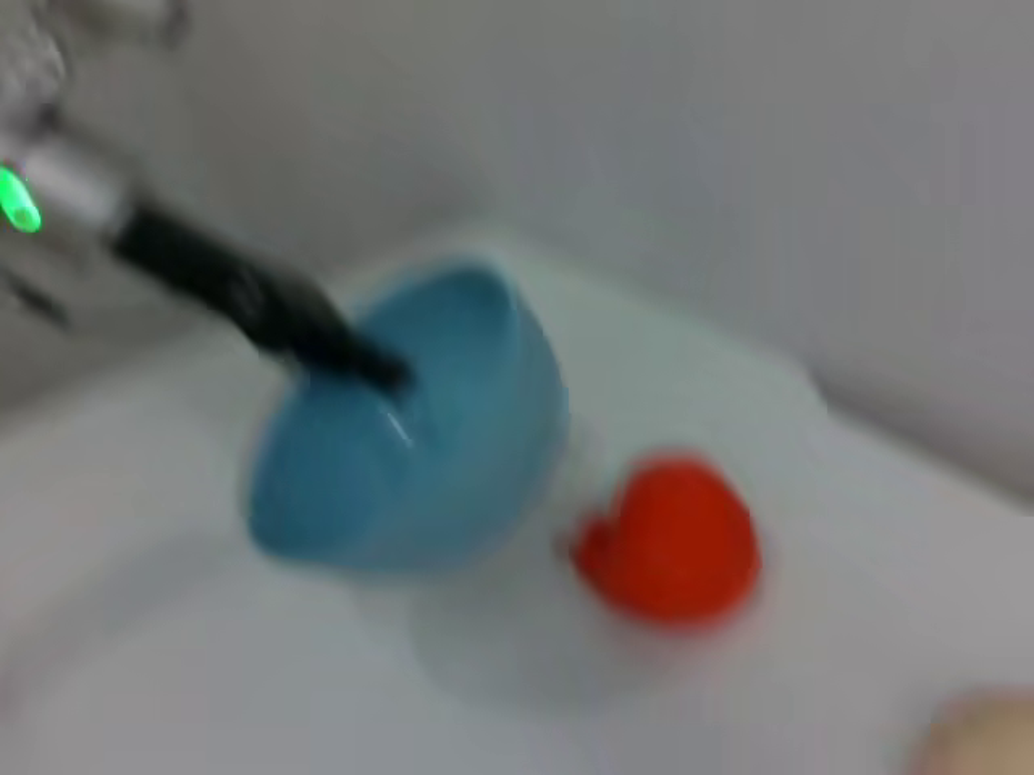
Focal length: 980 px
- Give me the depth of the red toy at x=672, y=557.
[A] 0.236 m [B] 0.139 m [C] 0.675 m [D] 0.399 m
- D
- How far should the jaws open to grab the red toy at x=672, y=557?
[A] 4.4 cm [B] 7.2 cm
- B
